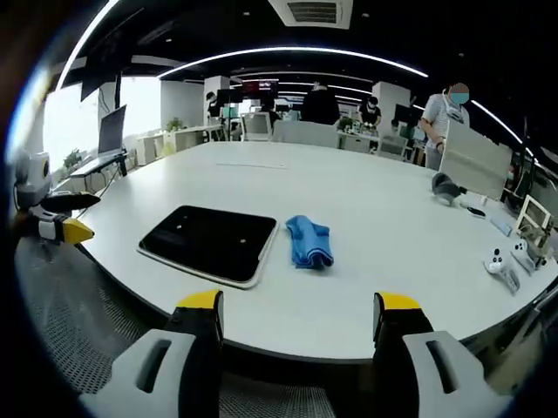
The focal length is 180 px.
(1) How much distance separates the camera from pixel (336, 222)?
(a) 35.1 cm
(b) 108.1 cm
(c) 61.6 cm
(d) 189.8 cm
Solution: a
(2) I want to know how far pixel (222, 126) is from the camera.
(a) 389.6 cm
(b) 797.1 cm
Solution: a
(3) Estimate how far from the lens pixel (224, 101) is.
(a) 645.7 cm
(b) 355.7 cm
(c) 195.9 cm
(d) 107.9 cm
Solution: b
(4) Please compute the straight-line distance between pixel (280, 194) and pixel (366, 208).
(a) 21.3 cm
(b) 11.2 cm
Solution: a
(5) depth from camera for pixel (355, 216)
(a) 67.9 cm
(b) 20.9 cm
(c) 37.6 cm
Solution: c
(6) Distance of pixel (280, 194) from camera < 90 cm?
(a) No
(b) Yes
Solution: b
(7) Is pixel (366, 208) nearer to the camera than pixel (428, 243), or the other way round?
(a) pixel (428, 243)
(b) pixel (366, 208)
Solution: a
